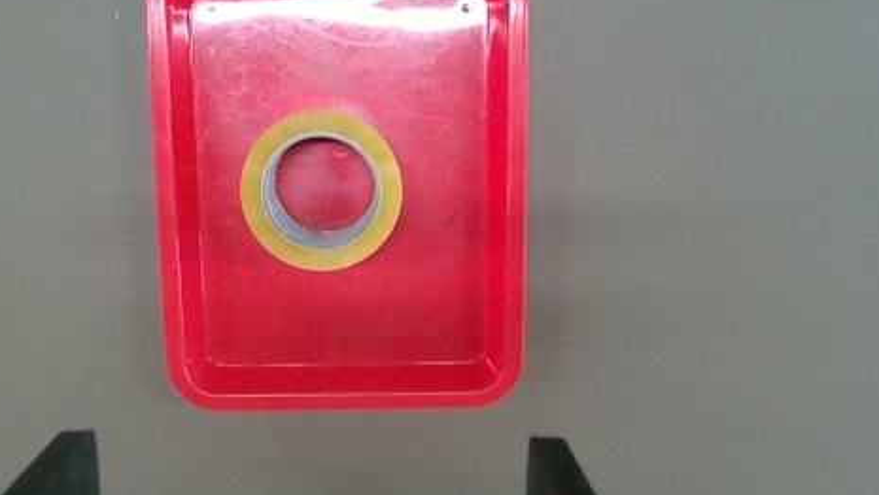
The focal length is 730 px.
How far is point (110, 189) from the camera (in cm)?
55.1
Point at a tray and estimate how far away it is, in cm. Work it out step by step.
Location: (327, 320)
Edges: (157, 181), (526, 176)
Size in pixels = sqrt((526 - 157)^2 + (181 - 176)^2) = 369 px
Actual size: about 26.2 cm
Distance = focal length * actual size / size in pixels = 730 * 26.2 / 369 = 51.8 cm
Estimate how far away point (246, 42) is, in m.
0.534
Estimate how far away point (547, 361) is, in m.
0.568
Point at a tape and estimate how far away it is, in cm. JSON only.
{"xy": [254, 191], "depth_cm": 50.0}
